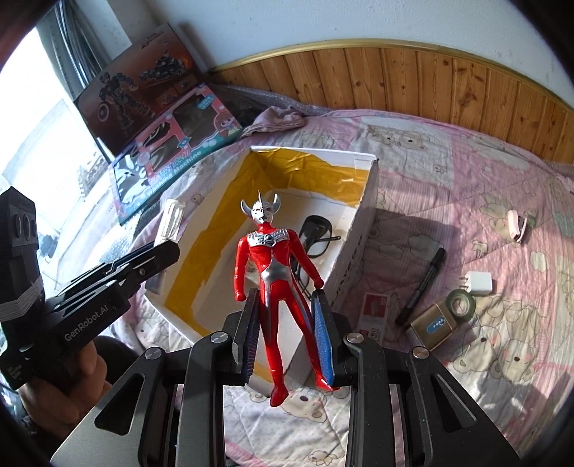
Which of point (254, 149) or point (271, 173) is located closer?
point (254, 149)

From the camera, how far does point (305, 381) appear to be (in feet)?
0.826

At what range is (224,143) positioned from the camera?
573mm

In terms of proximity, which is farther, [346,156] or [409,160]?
[409,160]

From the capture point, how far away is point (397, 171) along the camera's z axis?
0.395m

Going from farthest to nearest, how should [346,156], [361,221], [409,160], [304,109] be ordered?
1. [304,109]
2. [409,160]
3. [346,156]
4. [361,221]

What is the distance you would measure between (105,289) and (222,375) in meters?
0.079

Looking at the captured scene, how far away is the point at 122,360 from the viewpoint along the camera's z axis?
0.269m

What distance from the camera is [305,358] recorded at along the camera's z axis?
201 mm

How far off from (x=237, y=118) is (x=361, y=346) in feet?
2.497

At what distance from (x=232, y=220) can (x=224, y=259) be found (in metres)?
0.074

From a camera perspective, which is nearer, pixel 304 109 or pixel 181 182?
pixel 181 182

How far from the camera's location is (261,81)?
0.598 m

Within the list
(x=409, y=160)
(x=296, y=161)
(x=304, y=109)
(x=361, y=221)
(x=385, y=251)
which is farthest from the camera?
(x=304, y=109)

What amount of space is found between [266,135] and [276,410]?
0.644 metres

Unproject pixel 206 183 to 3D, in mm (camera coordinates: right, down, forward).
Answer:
(-204, -143, 541)

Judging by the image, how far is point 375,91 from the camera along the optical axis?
0.463 meters

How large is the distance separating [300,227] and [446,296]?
268 millimetres

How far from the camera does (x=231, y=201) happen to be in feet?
1.237

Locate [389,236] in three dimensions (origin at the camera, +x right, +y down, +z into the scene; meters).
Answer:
(0.170, -0.003, 0.332)

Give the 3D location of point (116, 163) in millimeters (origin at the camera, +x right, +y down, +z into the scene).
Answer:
(-626, -277, 612)

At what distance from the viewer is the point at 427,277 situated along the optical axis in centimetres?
26.4

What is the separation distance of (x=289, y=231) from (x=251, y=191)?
30.8 centimetres
